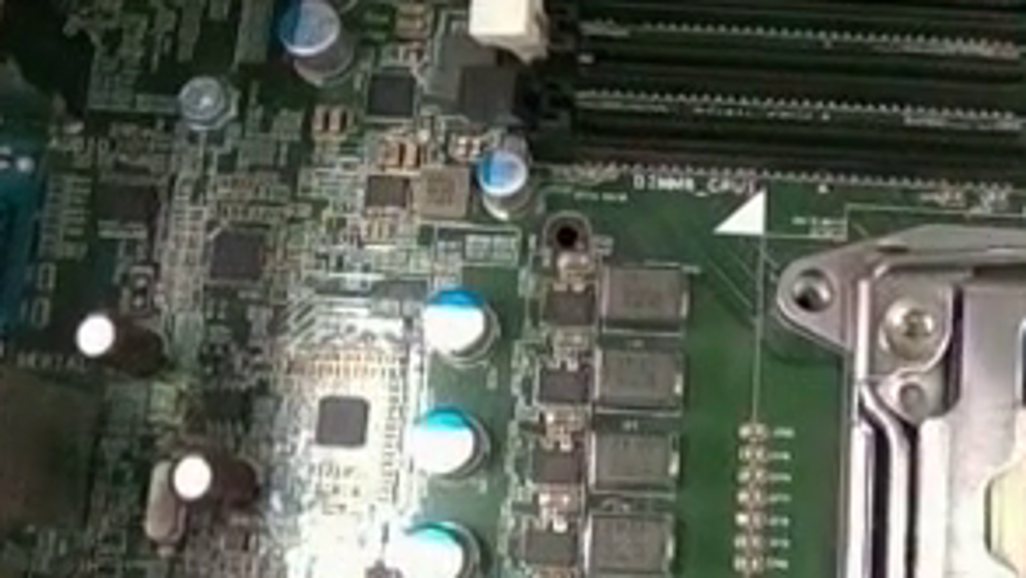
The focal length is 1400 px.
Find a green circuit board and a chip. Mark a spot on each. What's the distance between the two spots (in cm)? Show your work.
Green circuit board: at (281, 243), depth ~ 18.2 cm
Chip: at (642, 296), depth ~ 17.5 cm
Difference across the image ~ 4.8 cm
Depth difference = 18.2 - 17.5 = 0.7 cm
Distance = sqrt(difference across the image**2 + depth difference**2) = sqrt(4.8**2 + 0.7**2) = 4.9 cm
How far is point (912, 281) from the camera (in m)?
0.179
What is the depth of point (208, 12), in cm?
19.0
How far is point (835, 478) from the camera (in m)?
0.175
